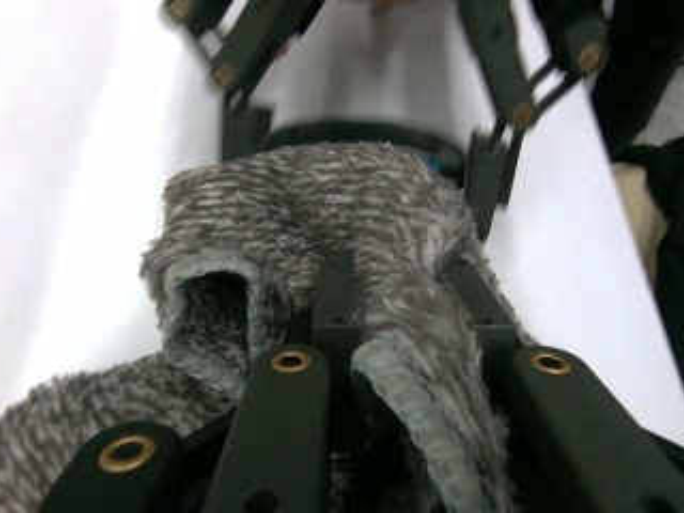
Operator: Camera distance of the cloth at pixel x=325, y=246? Tell me briefly.
Robot: The depth is 10.1 cm.
Operator: Determine the distance from the cloth at pixel x=325, y=246 to the spot at pixel x=268, y=58. Tell me briefly.
Robot: I get 7.2 cm.
Operator: Depth of the spot at pixel x=640, y=289 from the viewer? Tell me briefly.
Robot: The depth is 15.7 cm.
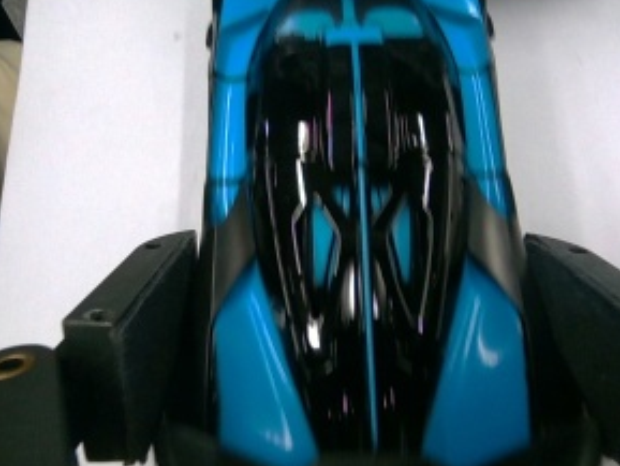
Operator: Camera distance of the car at pixel x=355, y=215? Tell me briefly.
Robot: The depth is 7.4 cm.
Operator: Determine the distance from the spot at pixel x=95, y=265 to the spot at pixel x=194, y=286. Tell me briefly.
Robot: I get 4.5 cm.
Operator: Depth of the spot at pixel x=282, y=18 from the viewer? Tell me briefly.
Robot: The depth is 8.6 cm.
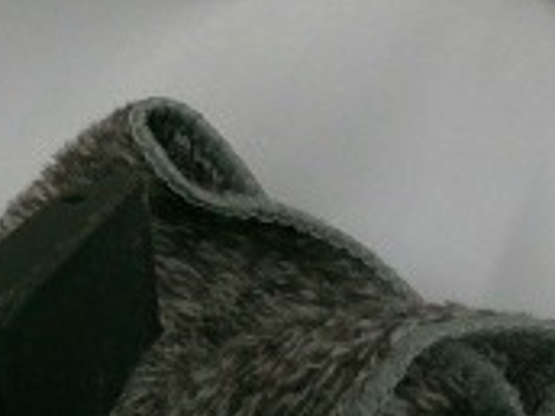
Operator: Camera distance of the spot at pixel x=153, y=101? Tell me briefly.
Robot: The depth is 14.2 cm.
Operator: Determine the distance from the spot at pixel x=121, y=224 to the cloth at pixel x=340, y=404. Tell me briefly.
Robot: I get 4.5 cm.
Operator: Depth of the cloth at pixel x=340, y=404 from the viewer? Tell me briefly.
Robot: The depth is 10.7 cm.
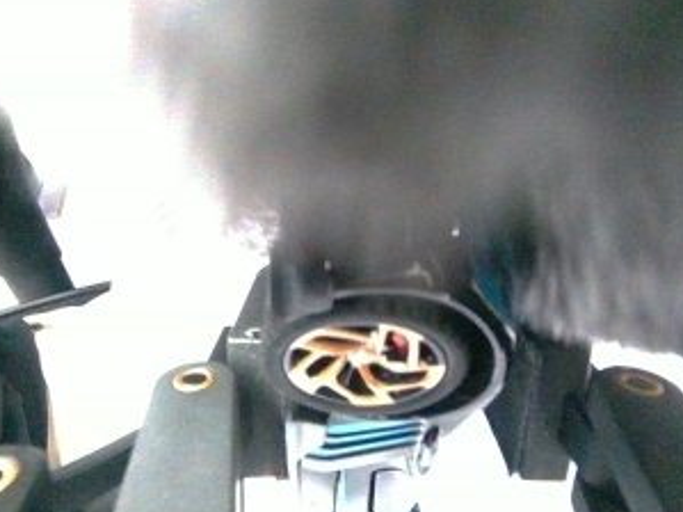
Operator: Camera distance of the spot at pixel x=631, y=373? Tell me briefly.
Robot: The depth is 7.1 cm.
Operator: Determine the distance from the spot at pixel x=389, y=456 to the orange spoked disc at pixel x=373, y=364. Tell me briefly.
Robot: I get 2.3 cm.
Operator: Depth of the orange spoked disc at pixel x=373, y=364 from the viewer? Tell me briefly.
Robot: The depth is 7.1 cm.
